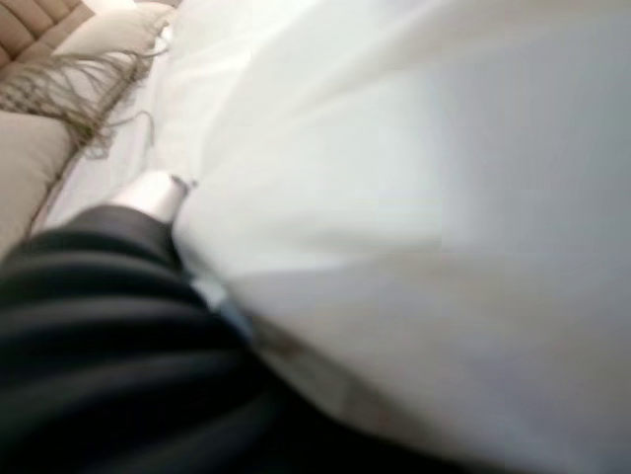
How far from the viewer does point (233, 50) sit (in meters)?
0.483

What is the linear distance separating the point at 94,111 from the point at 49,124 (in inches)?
4.07

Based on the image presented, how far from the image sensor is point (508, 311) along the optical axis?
65 millimetres

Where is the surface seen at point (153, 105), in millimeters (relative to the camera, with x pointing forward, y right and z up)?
(785, -344, 272)

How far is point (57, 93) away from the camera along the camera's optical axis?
82.3 centimetres

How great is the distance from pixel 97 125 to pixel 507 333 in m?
0.970

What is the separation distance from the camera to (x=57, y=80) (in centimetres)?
84.2

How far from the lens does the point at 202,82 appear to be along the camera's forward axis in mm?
496

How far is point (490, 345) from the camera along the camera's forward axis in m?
0.063

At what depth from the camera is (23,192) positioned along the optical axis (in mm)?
640

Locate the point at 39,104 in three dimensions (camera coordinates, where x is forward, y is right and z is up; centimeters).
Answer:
(81.4, -63.7, 28.0)

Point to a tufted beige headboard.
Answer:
(35, 24)

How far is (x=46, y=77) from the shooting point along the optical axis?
84.8 centimetres
